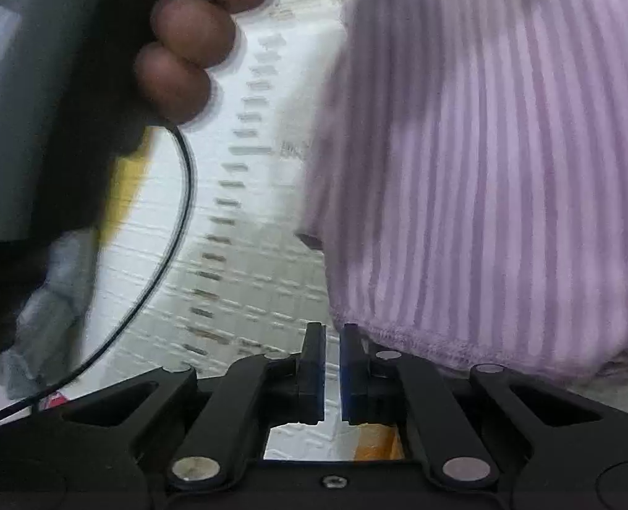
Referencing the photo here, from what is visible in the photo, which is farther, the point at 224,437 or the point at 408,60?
the point at 408,60

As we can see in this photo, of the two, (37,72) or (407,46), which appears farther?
(407,46)

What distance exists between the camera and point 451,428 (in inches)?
2.60

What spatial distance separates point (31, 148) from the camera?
73mm

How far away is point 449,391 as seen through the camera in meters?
0.08

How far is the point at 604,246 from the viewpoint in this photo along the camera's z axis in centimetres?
12.4

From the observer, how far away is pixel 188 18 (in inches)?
3.46

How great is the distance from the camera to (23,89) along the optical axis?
69mm

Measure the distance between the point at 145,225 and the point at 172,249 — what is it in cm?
3.5

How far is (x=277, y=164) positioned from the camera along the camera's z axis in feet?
0.82

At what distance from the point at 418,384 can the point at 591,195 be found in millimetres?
92

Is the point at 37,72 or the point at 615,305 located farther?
the point at 615,305

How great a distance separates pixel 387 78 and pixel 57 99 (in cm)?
13.6

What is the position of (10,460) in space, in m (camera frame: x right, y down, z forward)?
(-0.044, 0.030, 0.051)

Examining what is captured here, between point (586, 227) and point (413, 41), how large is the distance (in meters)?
0.10

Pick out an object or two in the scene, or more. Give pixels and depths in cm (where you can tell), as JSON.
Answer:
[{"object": "black cable", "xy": [164, 267]}, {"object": "crumpled grey cloth", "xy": [40, 317], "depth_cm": 27.7}]

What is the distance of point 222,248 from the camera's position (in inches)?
10.21

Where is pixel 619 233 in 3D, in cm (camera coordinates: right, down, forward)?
(9.5, -0.5, 12.1)
